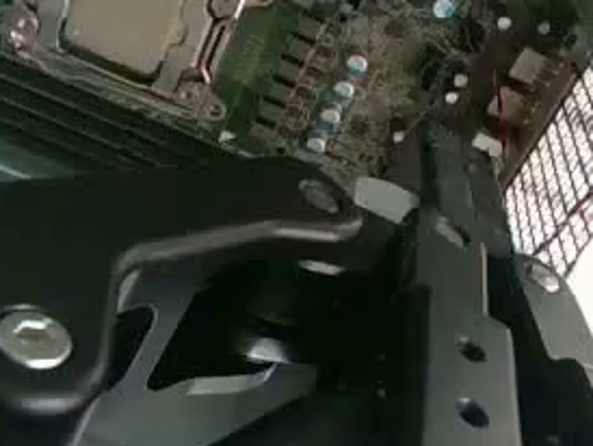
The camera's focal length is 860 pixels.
<question>Checking: how far is point (366, 16) from my camera right now? I need it in centimetres. A rough figure will do.</question>
<answer>approximately 34 cm</answer>
<question>Give the depth of point (343, 33) relative to the camera. I need it in centimetres. A rough figure will do.</question>
<answer>approximately 35 cm</answer>
<question>I'd like the distance from the camera to point (568, 321). I need it in centimetres. A rough figure will do.</question>
<answer>approximately 12 cm</answer>
<question>Let me know the depth of point (91, 204). I need it in centimetres. A rough figure will do.</question>
<answer>approximately 10 cm</answer>
<question>Which is nearest the camera out of point (410, 412) and point (520, 139)?</question>
<answer>point (410, 412)</answer>
<question>If I'm looking through this camera, how far away is point (314, 410)? I need it in centimetres. A rough figure will do.</question>
<answer>approximately 9 cm</answer>
